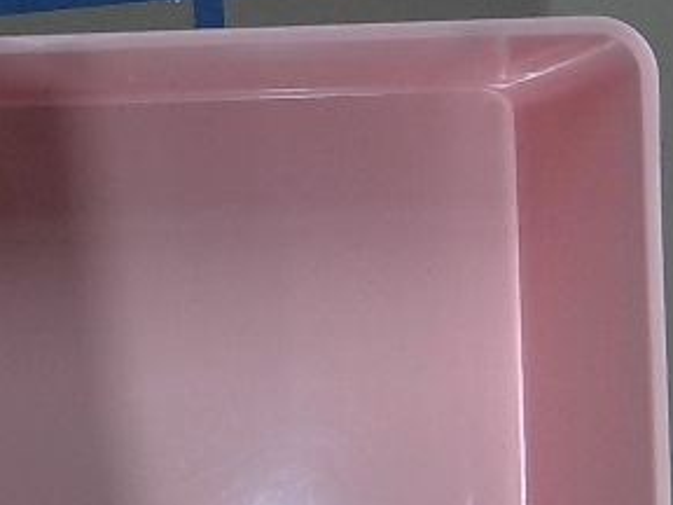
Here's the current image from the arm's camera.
Which is the far one, point (431, 108) or point (667, 466)?
point (431, 108)

Quick one: how much further out is point (318, 111) than point (379, 45) in m?
0.088 meters

Quick one: depth of point (3, 422) in m?
0.355 meters

Could you estimate how far point (103, 90) is from the camera in m?
0.331 meters

Guess how far point (508, 82) is from the lens. (Unit: m)
0.341 meters

